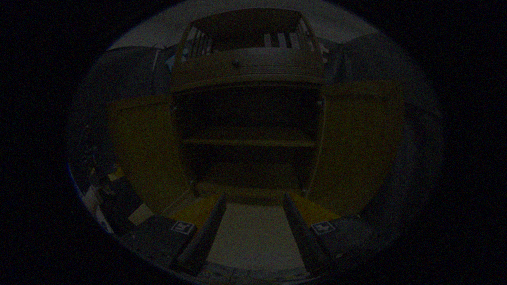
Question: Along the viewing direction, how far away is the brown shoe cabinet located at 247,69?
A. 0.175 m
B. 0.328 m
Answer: B

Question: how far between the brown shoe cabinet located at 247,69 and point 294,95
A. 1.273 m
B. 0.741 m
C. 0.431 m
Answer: C

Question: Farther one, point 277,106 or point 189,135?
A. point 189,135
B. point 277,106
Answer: B

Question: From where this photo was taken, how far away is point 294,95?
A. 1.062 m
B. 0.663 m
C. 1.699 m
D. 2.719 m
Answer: B

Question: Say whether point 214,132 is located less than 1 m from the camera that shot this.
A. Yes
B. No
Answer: A

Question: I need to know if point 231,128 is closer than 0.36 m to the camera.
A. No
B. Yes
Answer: A

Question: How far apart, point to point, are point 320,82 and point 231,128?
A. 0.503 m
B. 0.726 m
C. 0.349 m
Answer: A

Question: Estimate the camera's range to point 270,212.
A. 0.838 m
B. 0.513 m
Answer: B

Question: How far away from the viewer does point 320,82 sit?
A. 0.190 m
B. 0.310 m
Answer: B

